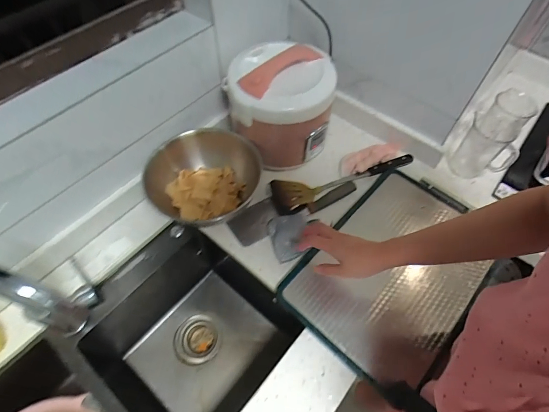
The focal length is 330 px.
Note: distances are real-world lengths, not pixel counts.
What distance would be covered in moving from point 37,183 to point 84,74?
256 millimetres

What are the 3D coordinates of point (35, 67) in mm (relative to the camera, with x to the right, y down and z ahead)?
(-384, -222, 535)

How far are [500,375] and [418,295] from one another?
0.323 meters

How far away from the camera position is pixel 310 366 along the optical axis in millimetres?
581

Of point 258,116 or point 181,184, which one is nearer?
point 258,116

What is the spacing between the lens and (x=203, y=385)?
2.478 ft

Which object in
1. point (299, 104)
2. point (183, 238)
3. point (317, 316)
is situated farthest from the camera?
point (183, 238)

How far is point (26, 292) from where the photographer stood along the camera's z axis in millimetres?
341

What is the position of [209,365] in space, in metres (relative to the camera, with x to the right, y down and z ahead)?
(-0.152, 0.370, 0.775)

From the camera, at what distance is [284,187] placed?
2.493 ft

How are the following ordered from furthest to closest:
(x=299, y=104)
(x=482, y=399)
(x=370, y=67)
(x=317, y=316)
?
1. (x=370, y=67)
2. (x=299, y=104)
3. (x=317, y=316)
4. (x=482, y=399)

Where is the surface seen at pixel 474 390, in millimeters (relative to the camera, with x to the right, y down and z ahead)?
(196, 181, 327)

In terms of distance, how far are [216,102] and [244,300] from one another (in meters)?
0.480

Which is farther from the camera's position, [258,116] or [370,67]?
[370,67]

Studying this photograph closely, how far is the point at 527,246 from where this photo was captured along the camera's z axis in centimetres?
42.1

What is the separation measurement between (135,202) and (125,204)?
19mm

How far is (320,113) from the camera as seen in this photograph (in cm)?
66.7

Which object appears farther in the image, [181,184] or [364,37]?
[364,37]

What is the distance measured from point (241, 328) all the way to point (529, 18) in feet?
3.536

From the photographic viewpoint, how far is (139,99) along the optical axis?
0.698 meters

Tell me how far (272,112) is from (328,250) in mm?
289

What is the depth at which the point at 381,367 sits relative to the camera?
0.562 meters

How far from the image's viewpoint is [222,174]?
791mm
